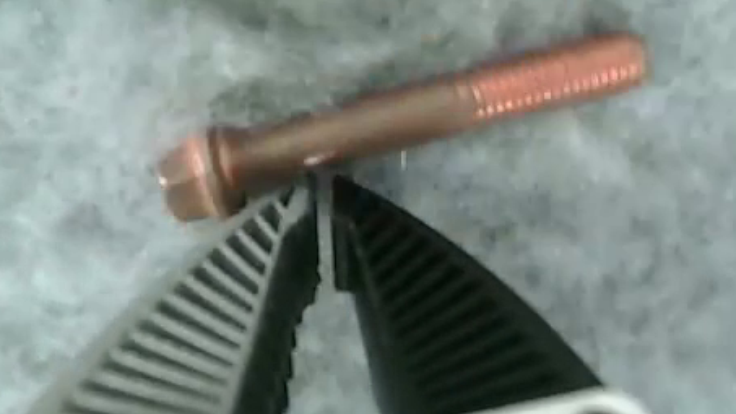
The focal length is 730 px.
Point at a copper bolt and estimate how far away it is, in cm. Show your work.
Location: (397, 117)
Edge pixels: (162, 189), (643, 45)
Span in the image = sqrt((643 - 162)^2 + (189 - 45)^2) = 502 px
Real span ≈ 8.5 cm
Depth = focal length * real span / span in the image = 730 * 8.5 / 502 = 12.4 cm
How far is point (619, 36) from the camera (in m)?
0.122
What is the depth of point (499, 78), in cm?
12.2
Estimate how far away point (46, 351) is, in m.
0.138
